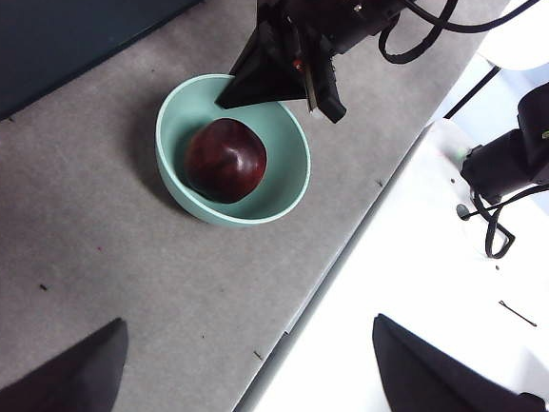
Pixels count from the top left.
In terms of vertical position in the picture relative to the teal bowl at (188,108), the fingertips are further down.
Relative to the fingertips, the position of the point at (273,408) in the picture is lower.
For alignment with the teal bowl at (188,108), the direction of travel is left.
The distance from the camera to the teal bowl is 13 inches.
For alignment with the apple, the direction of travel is left.
